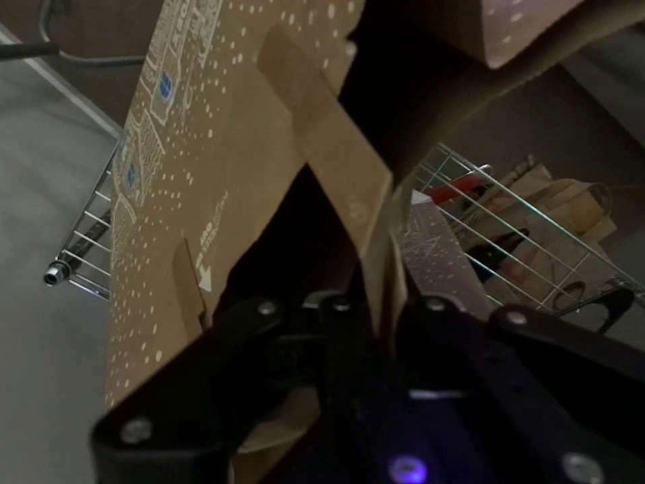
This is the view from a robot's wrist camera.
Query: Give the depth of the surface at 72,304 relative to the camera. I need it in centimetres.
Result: 78.2cm
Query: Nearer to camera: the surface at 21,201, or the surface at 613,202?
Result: the surface at 21,201
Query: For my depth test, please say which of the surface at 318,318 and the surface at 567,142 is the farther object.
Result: the surface at 567,142
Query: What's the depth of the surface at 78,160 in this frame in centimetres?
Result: 114.9cm
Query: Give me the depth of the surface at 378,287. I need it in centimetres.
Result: 13.1cm
